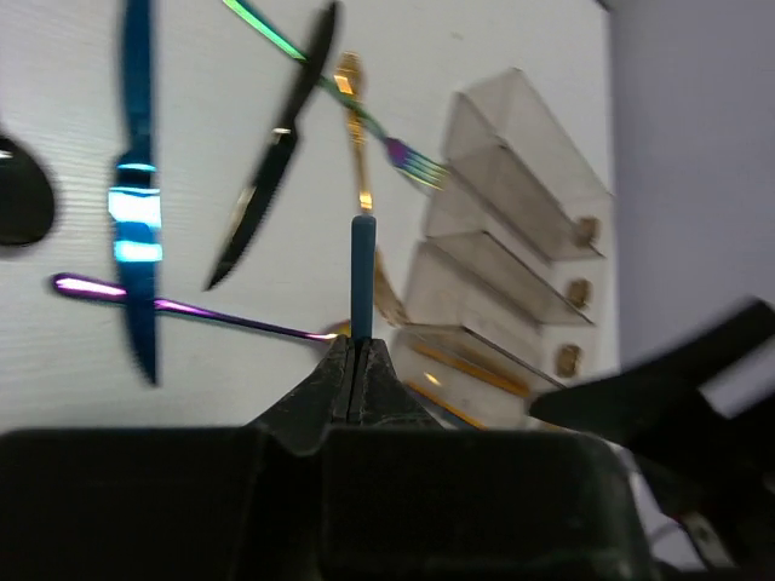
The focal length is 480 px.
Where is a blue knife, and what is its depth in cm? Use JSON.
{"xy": [133, 199], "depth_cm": 24.3}
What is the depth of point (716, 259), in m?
0.673
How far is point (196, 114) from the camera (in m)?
0.268
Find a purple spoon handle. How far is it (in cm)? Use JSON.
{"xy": [70, 285], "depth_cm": 22.3}
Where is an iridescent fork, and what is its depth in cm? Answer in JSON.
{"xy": [407, 160], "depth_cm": 39.1}
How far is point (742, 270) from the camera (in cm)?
65.2
